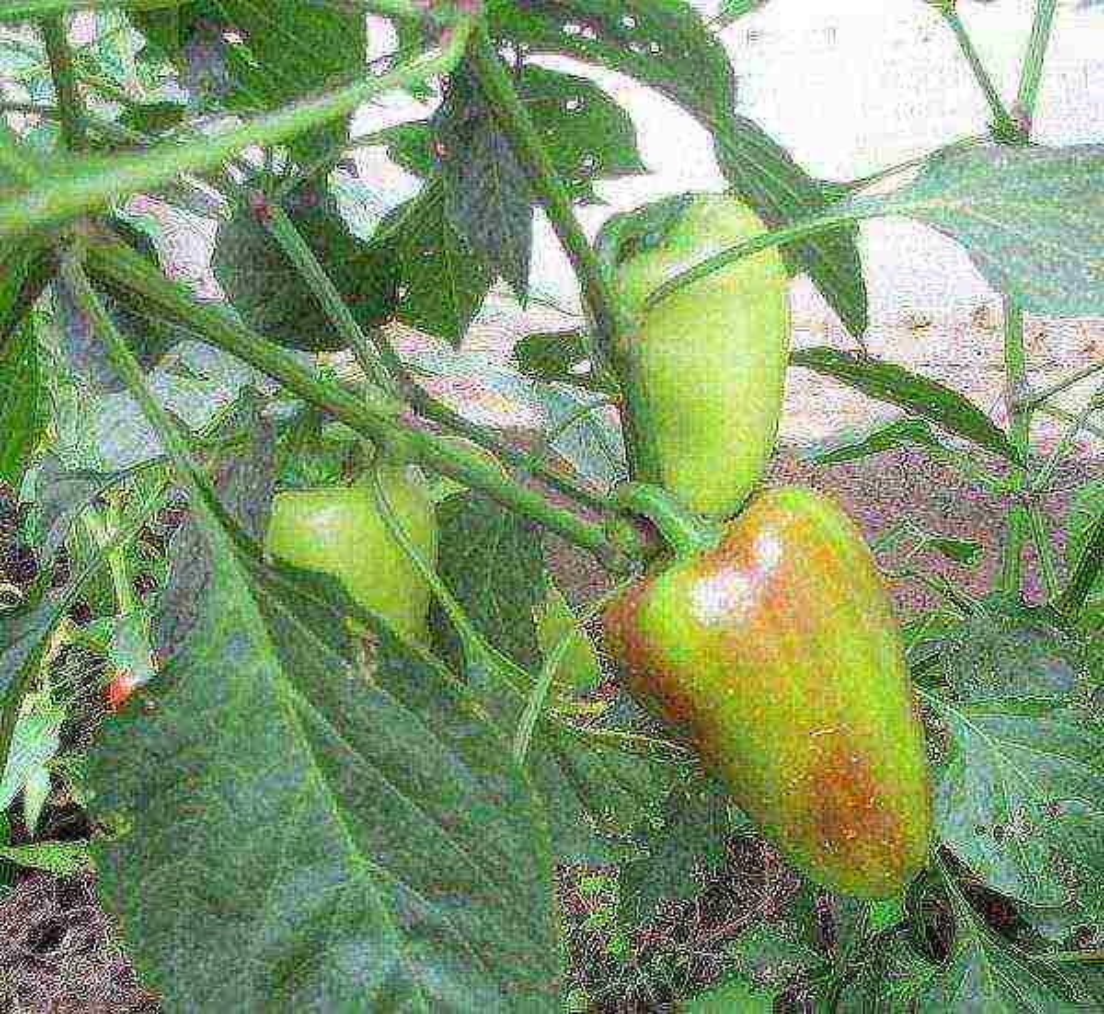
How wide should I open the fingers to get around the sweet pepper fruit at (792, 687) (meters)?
0.058m, roughly.
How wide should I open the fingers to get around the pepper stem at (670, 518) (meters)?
0.009m, roughly.
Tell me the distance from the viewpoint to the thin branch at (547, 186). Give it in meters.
It's roughly 0.472m from the lens.
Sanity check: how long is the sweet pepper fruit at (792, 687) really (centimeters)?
Roughly 9.9cm.
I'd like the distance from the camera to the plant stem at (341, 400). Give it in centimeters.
49.1cm, roughly.
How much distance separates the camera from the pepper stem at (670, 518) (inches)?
It's 19.4in away.
